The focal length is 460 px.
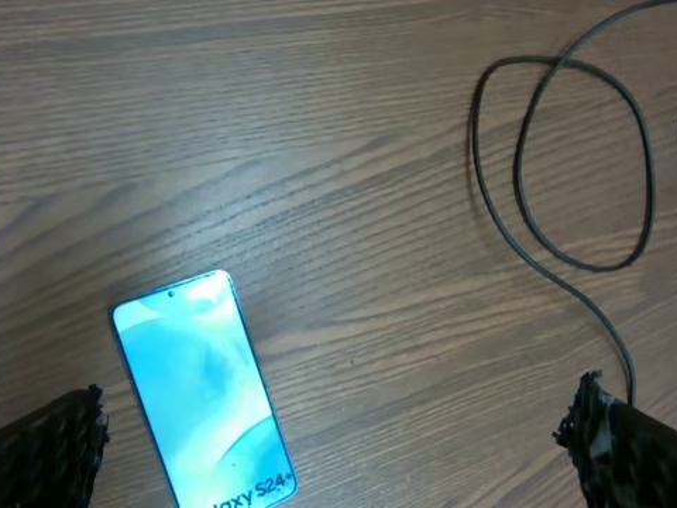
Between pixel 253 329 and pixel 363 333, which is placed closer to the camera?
pixel 253 329

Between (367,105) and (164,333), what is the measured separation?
213mm

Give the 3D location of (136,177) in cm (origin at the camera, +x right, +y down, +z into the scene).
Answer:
(-12.6, -4.8, 28.1)

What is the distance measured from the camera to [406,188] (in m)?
0.348

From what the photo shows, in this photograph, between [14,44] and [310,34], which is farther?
[310,34]

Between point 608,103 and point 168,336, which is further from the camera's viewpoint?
point 608,103

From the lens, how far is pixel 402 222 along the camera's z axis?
13.62 inches

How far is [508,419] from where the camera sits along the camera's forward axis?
14.77 inches

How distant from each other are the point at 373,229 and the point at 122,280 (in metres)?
0.173

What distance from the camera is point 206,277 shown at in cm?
28.5

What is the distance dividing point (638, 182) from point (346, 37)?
0.307m

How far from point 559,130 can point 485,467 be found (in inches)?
11.41

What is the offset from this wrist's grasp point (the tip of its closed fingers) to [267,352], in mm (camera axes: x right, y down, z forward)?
(-44, 32, 211)

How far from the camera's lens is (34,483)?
0.072 metres

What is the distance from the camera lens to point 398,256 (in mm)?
344

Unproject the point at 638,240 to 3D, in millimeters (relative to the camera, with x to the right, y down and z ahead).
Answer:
(279, -12, 434)

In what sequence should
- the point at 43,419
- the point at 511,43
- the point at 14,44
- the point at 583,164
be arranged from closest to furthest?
1. the point at 43,419
2. the point at 14,44
3. the point at 511,43
4. the point at 583,164

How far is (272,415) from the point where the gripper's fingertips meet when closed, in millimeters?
219

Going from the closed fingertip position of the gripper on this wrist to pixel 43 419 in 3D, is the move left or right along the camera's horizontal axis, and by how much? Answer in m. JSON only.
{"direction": "left", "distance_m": 0.045}

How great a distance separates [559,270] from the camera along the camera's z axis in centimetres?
39.9

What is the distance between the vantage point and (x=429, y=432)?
349mm

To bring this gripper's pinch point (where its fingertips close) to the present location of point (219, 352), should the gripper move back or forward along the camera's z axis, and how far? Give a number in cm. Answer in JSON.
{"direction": "forward", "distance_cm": 19.2}

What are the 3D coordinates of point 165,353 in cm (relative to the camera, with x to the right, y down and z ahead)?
(-10.6, 6.1, 27.6)

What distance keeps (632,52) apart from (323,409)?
17.02 inches

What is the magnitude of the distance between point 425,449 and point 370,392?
0.065m

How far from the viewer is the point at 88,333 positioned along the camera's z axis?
0.268m

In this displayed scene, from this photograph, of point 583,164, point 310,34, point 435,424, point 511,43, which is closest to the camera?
point 310,34
